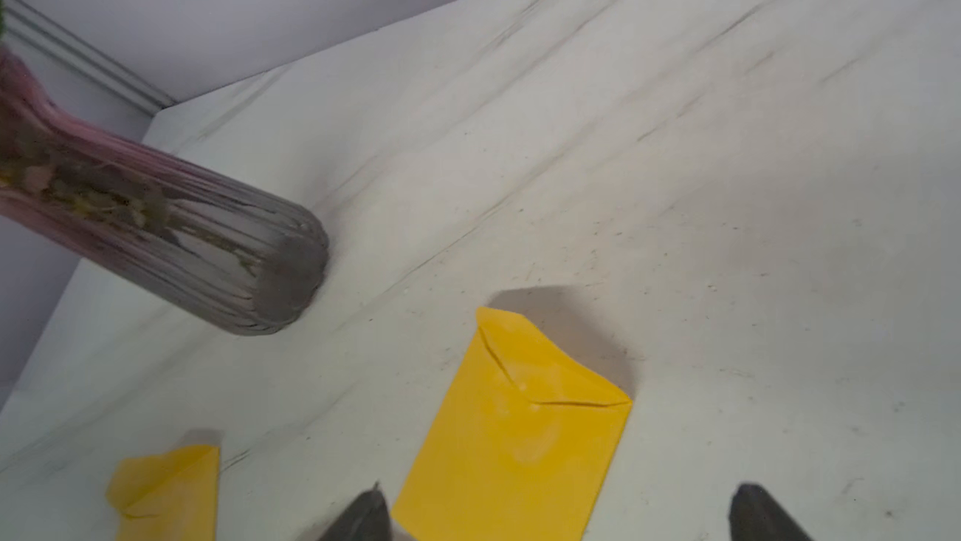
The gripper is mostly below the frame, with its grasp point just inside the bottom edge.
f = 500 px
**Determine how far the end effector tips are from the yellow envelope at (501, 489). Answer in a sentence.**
The Euclidean distance from the gripper fingertips to the yellow envelope at (501, 489) is 18.3 centimeters.

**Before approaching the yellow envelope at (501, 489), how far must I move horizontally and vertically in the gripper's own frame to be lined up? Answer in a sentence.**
Aligning the claw with the yellow envelope at (501, 489) in the gripper frame takes 2.9 centimeters to the left and 14.0 centimeters down.

